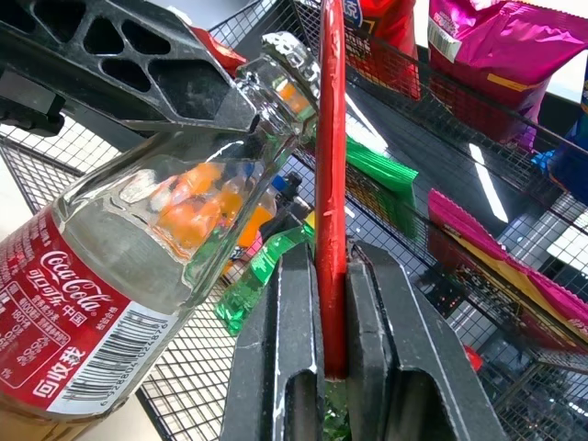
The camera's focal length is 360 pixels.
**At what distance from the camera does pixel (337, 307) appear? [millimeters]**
roughly 75mm

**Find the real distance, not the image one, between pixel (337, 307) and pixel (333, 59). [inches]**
roughly 2.3in

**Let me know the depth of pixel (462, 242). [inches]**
roughly 10.1in

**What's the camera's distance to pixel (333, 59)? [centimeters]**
roughly 8.7cm

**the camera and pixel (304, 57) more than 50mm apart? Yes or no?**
yes

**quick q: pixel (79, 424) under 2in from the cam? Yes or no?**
no

